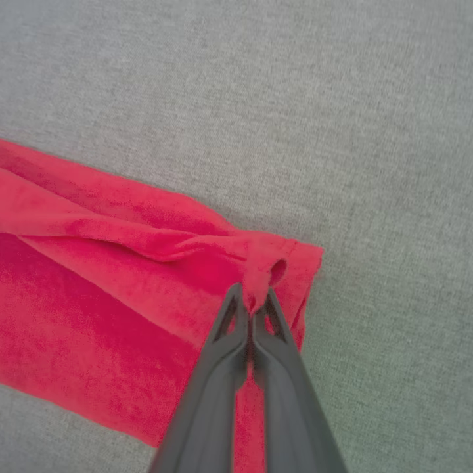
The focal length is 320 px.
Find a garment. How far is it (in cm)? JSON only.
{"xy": [50, 270], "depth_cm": 16.4}
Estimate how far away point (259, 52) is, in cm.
19.1
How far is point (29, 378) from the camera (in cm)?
15.8
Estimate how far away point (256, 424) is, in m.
0.128
